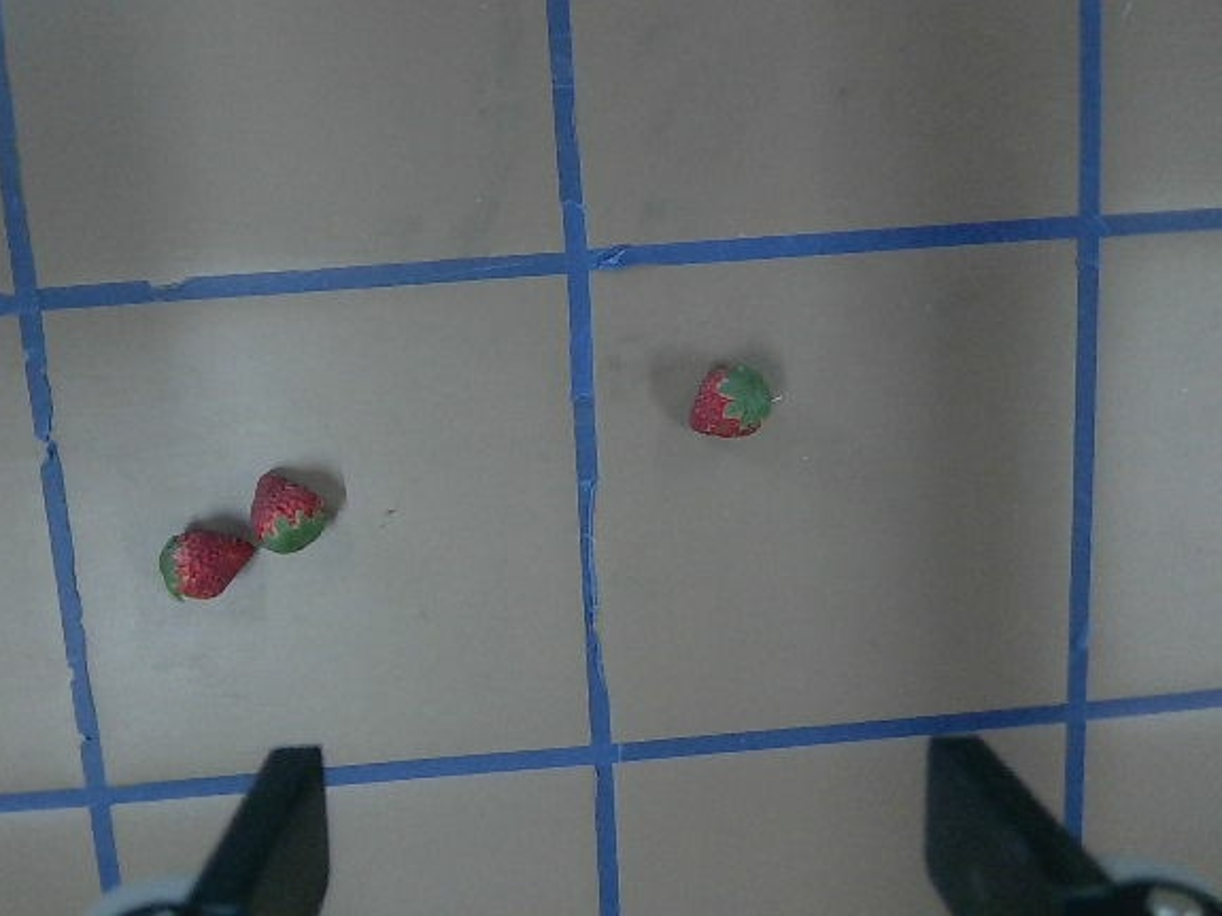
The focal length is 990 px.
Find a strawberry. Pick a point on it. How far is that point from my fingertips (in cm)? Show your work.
Where the fingertips would meet: at (620, 764), depth ≈ 16.0 cm
Strawberry: at (198, 560), depth ≈ 43.0 cm
Ahead = object depth - fingertip depth = 43.0 - 16.0 = 27.0 cm
Right of the fingertips ≈ -16.3 cm
Down from the fingertips ≈ 0.8 cm
Total distance = sqrt(ahead^2 + right^2 + down^2) = sqrt(27.0^2 + (-16.3)^2 + 0.8^2) = 31.5 cm
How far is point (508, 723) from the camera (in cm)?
47.6
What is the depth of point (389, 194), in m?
0.435
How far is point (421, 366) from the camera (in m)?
0.448
